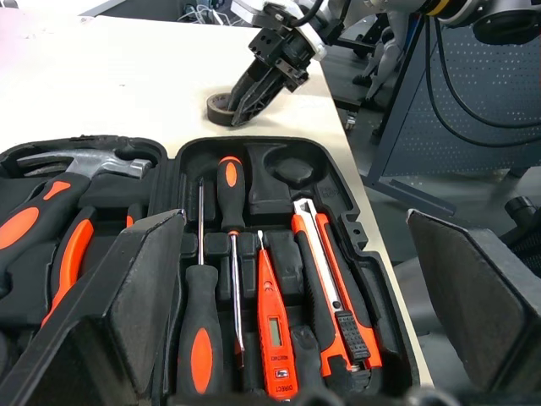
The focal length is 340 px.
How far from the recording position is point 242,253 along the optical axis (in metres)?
0.24

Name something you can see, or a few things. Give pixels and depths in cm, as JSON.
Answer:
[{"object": "black tool case", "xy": [355, 246], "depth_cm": 24.1}]

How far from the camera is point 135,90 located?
40.4cm

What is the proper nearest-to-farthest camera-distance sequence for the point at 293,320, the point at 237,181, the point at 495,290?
the point at 495,290 → the point at 293,320 → the point at 237,181

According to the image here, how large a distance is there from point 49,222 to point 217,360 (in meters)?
0.15

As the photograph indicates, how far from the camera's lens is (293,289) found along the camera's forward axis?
0.22 meters

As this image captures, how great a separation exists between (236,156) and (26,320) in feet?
0.67

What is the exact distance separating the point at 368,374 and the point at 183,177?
0.651ft

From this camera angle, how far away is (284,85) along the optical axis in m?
0.35

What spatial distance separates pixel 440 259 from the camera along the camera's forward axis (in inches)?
3.35

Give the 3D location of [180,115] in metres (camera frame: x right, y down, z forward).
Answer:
(-0.100, -0.100, 0.373)

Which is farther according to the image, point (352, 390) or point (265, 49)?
point (265, 49)

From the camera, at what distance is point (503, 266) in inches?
2.62

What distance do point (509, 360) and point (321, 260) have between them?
17.5cm

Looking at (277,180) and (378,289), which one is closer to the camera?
(378,289)

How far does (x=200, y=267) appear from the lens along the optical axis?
219mm

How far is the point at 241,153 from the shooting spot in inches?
12.65

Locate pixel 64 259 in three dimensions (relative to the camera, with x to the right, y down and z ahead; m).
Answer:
(-0.131, 0.035, 0.212)
